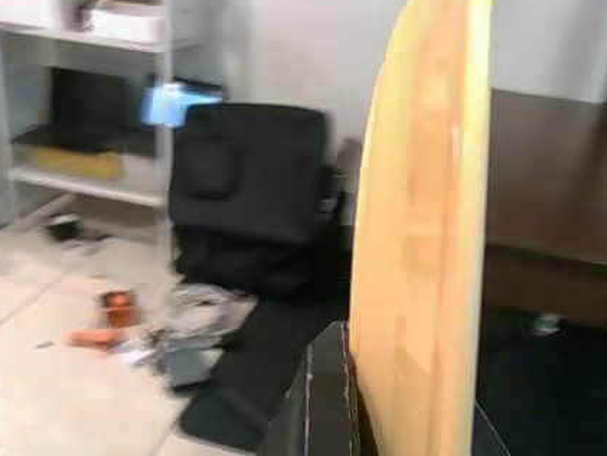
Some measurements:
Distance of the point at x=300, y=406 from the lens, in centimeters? 8.0 cm
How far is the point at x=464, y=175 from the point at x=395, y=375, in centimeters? 2.9 cm
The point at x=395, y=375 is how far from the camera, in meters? 0.074 m
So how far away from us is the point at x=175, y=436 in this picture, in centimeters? 107.9 cm
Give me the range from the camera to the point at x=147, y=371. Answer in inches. 48.6 in
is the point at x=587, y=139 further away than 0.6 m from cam yes
